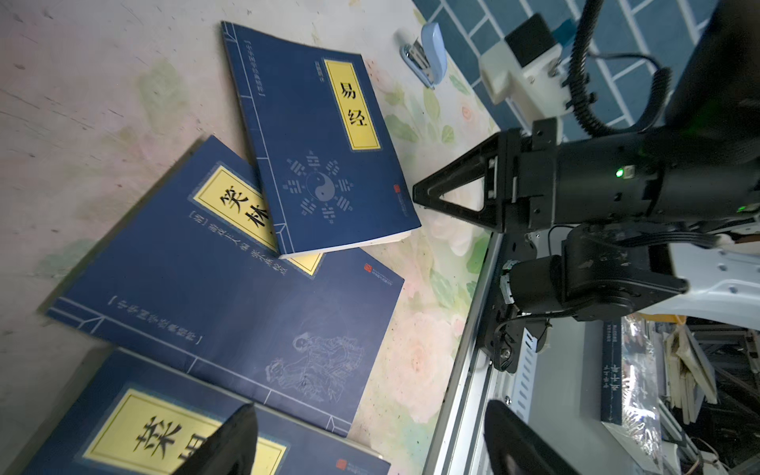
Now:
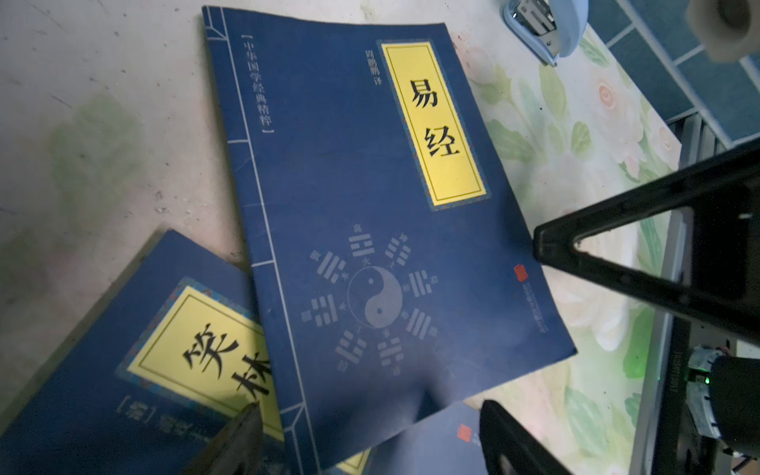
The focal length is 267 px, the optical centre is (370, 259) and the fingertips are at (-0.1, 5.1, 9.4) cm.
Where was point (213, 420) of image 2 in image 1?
[236, 232]
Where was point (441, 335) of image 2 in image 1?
[354, 210]
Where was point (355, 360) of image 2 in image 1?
[310, 212]
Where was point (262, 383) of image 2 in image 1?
[261, 220]
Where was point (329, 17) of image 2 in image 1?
[293, 38]
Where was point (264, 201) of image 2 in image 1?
[261, 128]
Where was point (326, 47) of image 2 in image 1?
[292, 56]
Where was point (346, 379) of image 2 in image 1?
[305, 218]
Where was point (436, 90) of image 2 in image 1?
[355, 90]
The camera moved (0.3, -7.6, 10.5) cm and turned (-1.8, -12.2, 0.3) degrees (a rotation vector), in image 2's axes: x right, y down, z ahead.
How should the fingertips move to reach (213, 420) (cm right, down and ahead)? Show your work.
Same point in image 1: (236, 232)
Lens distortion: small
Corrected for the turn = (236, 232) rotated by (1.8, 12.2, -0.3) degrees = (301, 226)
Disparity in y = 226 − 420 = -194 px
Pixels from centre = 226 − 259 = -33 px
Depth = (focal length × move down − pixels from centre × move ahead) ÷ disparity = (267 × (-7.6) − (-33) × 10.5) ÷ (-194) = (-2029.2 − (-346.5)) ÷ (-194) = -1682.7 ÷ (-194) = 8.7 cm
Right of the camera ≈ -5.1 cm
Down from the camera ≈ 4.9 cm
From the fingertips = (right, down, depth) − fingertips = (-5.1, 4.9, 8.7) − (-0.1, 5.1, 9.4) = (-5.0, -0.2, -0.7) cm
Between the fingers? no
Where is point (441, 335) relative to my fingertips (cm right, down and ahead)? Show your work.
Same point in image 1: (354, 210)
Lens distortion: small, but non-square pixels can throw off triangulation
Depth by eye ≈ 11.5 cm
Right of the camera ≈ 3.1 cm
Down from the camera ≈ 3.0 cm
From the fingertips = (right, down, depth) − fingertips = (3.1, 3.0, 11.5) − (-0.1, 5.1, 9.4) = (3.2, -2.1, 2.1) cm
Between the fingers? no
